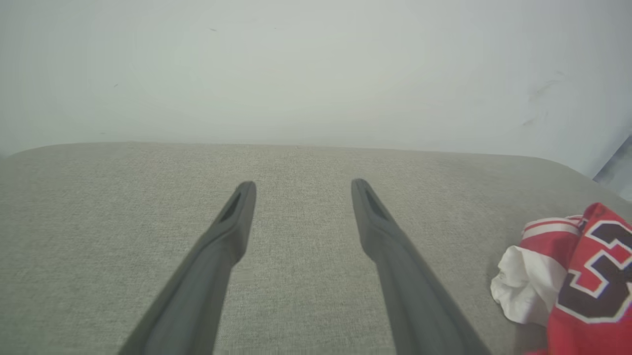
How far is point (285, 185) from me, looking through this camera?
Point (285, 185) has a depth from the camera of 31.5 cm.
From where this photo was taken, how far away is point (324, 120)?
From where the picture was taken, point (324, 120) is about 58.8 cm away.
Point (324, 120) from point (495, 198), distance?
A string stretched from point (324, 120) to point (495, 198) would measure 37.9 cm.
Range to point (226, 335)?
The distance from the camera to point (226, 335) is 16.8 cm.
